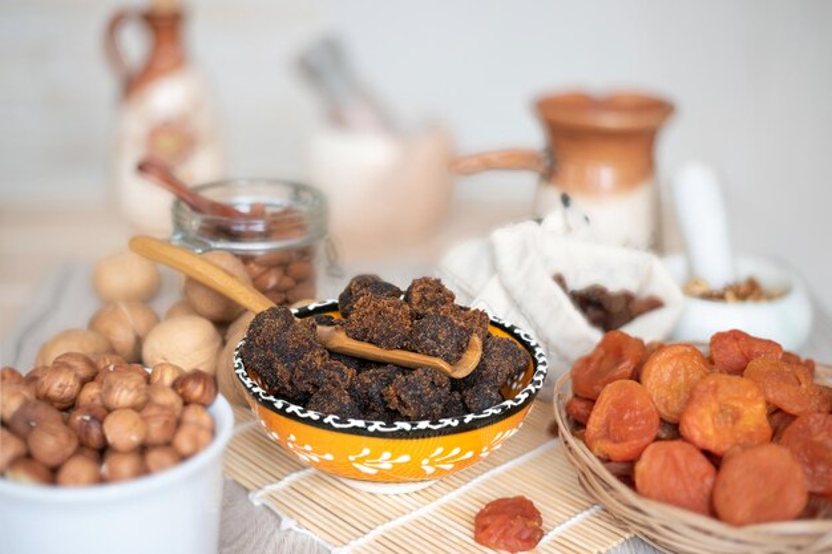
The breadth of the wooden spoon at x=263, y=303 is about 2.8 centimeters.
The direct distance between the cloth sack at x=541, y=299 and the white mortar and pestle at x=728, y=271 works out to 12.8 centimeters.
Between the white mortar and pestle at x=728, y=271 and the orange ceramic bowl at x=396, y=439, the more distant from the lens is the white mortar and pestle.
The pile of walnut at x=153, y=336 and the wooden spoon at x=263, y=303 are 5.4 centimeters apart.
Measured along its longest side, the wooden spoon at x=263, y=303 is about 16.8 centimeters.
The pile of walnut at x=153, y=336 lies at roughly 67.1 centimeters from the camera.
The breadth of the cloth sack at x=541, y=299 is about 11.8 centimeters.
